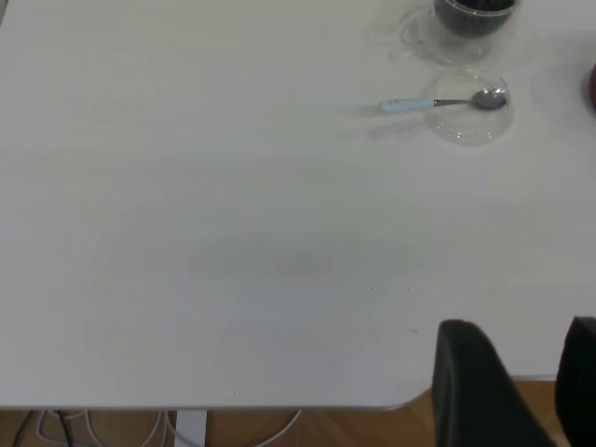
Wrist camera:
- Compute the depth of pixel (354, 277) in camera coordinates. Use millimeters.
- 489 mm, roughly.
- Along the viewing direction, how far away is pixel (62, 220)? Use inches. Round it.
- 20 in.
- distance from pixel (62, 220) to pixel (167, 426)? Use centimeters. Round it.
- ~69 cm
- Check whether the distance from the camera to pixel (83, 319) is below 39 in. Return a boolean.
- True
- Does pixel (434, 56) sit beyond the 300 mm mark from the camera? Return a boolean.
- True
